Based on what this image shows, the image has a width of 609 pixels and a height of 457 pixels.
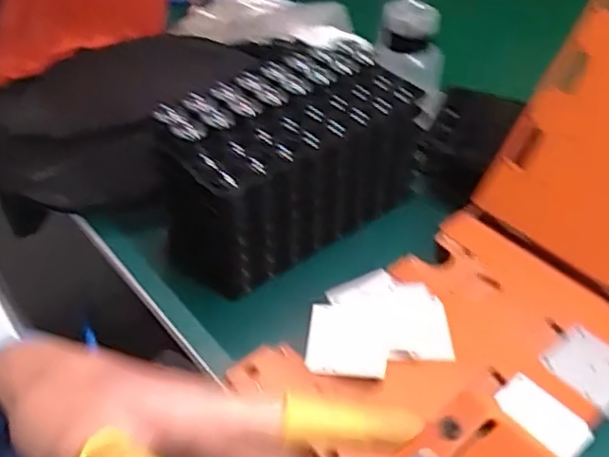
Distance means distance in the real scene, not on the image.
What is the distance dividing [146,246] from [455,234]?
24.3cm

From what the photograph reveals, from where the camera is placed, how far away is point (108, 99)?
66.2 centimetres

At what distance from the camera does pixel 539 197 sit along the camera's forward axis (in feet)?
1.517

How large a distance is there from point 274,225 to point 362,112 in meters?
0.107

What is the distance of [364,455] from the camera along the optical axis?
248mm

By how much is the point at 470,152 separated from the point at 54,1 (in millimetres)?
416

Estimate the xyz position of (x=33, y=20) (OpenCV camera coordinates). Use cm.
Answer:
(-26.2, -20.1, 62.3)

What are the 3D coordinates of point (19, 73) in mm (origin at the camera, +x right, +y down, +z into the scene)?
(-295, -161, 668)

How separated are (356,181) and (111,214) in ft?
0.674

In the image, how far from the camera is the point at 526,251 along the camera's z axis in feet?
1.521

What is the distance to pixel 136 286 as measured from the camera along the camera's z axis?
1.649 feet

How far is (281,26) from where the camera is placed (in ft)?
2.395

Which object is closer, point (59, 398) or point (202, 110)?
point (59, 398)

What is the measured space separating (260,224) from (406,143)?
149mm

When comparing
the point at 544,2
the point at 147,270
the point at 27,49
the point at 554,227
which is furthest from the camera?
the point at 544,2

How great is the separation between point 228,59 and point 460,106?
25.2 cm

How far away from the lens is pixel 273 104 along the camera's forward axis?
471 millimetres

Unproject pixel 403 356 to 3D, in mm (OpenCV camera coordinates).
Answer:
(62, 81, 399)

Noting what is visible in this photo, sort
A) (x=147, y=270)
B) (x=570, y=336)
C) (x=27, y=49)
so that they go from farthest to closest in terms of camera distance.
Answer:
1. (x=27, y=49)
2. (x=147, y=270)
3. (x=570, y=336)

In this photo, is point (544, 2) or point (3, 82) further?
point (544, 2)

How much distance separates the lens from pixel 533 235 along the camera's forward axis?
1.508 ft

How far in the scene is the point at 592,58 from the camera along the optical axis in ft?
1.495

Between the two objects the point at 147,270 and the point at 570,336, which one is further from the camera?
the point at 147,270
